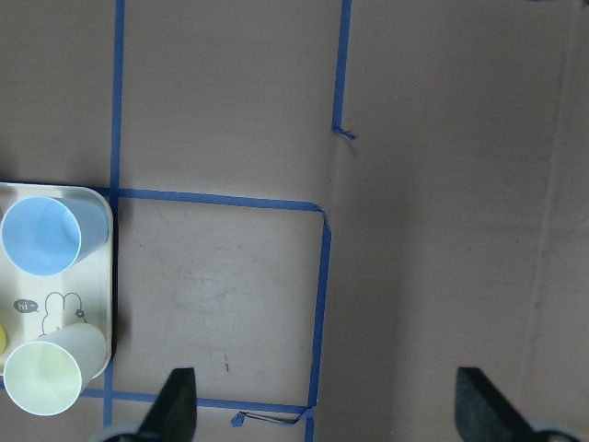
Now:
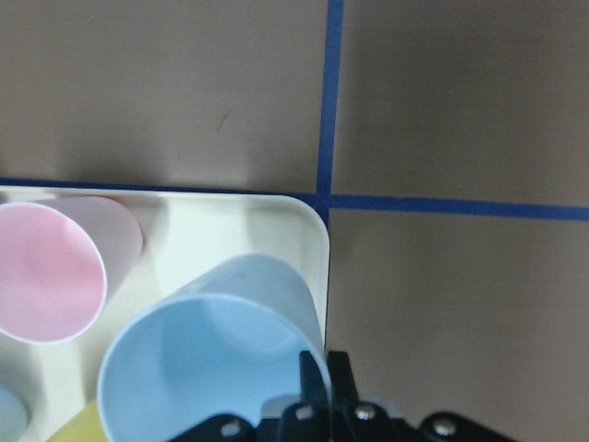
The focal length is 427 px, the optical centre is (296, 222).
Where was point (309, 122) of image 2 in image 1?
[103, 143]
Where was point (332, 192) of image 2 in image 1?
[119, 187]
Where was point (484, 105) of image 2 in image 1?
[208, 135]
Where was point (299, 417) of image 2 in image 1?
on the gripper
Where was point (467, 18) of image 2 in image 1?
[194, 85]
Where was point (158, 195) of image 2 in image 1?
[10, 185]
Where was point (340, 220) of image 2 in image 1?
[124, 204]
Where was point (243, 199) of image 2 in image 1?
[59, 188]
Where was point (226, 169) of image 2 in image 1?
[53, 171]
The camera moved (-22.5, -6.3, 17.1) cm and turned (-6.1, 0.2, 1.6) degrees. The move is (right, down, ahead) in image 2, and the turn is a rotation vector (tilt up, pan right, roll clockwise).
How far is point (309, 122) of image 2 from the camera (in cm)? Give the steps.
In image 1: (103, 143)
Lens distortion: small
Without the rotation = (103, 143) rotated by (6.1, -0.2, -1.6) degrees = (93, 100)
Shift in x = 93 - 309 = -216 px
Pixels from centre = 93 - 296 = -203 px
Depth = (focal length × move right - pixels from centre × move ahead) / shift = (427 × (-22.5) - (-203) × 17.1) / (-216) = (-9607.5 - (-3471.3)) / (-216) = -6136.2 / (-216) = 28.4 cm
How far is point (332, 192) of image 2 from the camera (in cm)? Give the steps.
In image 1: (119, 187)
Lens distortion: small
Without the rotation = (119, 187) rotated by (6.1, -0.2, -1.6) degrees = (113, 146)
Shift in x = 113 - 332 = -219 px
Pixels from centre = 113 - 296 = -183 px
Depth = (focal length × move right - pixels from centre × move ahead) / shift = (427 × (-22.5) - (-183) × 17.1) / (-219) = (-9607.5 - (-3129.3)) / (-219) = -6478.2 / (-219) = 29.6 cm
